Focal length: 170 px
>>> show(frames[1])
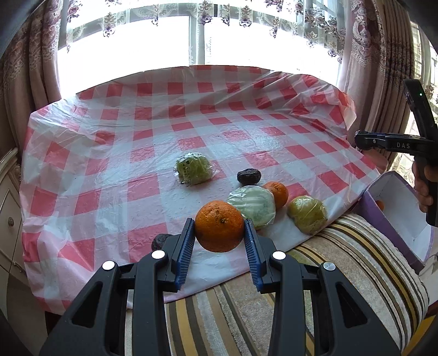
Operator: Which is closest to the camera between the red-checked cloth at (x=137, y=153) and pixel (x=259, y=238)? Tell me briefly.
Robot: Pixel (x=259, y=238) sits closer.
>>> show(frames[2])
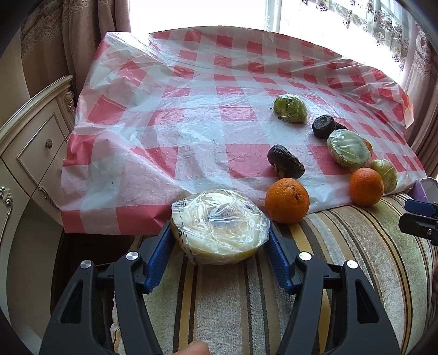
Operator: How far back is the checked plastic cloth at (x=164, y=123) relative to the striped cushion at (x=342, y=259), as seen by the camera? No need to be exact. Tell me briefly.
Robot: Around 0.15 m deeper.
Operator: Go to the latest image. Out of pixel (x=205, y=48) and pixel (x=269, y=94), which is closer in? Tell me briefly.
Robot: Pixel (x=269, y=94) is the nearer one.
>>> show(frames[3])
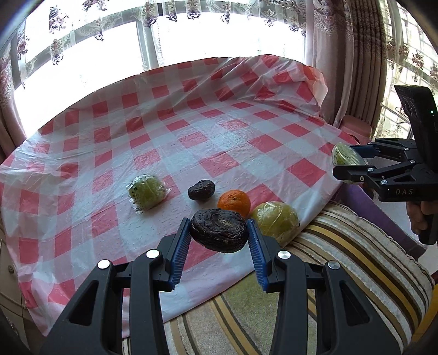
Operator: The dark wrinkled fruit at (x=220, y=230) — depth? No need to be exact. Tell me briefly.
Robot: Close to 0.11 m.
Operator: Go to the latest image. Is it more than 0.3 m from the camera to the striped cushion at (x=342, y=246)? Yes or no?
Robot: no
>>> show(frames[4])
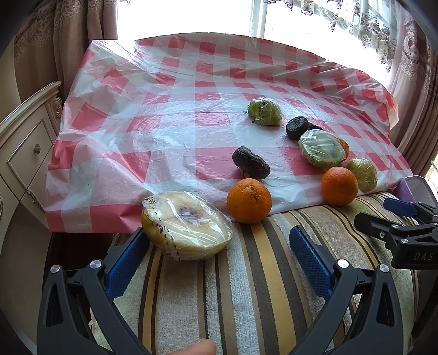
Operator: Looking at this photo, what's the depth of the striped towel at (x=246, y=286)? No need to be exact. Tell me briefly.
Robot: Somewhere near 0.09 m.
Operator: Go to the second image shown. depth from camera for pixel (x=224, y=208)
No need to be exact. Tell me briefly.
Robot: Estimated at 0.11 m.
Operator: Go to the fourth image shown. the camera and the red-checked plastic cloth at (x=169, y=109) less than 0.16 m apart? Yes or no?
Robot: no
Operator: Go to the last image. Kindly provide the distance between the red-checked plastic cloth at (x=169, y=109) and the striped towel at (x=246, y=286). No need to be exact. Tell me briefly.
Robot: About 0.31 m, straight-line.
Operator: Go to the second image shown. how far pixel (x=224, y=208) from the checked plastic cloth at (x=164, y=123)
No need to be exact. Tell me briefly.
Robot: About 0.19 m apart.
